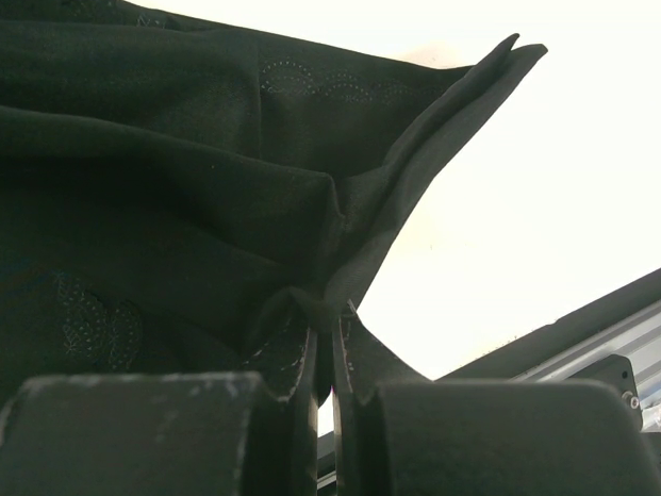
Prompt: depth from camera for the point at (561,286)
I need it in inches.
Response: 13

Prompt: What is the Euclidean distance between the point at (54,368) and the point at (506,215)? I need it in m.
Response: 0.29

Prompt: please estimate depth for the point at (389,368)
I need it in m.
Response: 0.08

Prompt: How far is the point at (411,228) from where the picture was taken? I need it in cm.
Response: 27

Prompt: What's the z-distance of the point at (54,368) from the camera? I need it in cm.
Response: 19

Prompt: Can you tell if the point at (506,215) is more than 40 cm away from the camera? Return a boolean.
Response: false

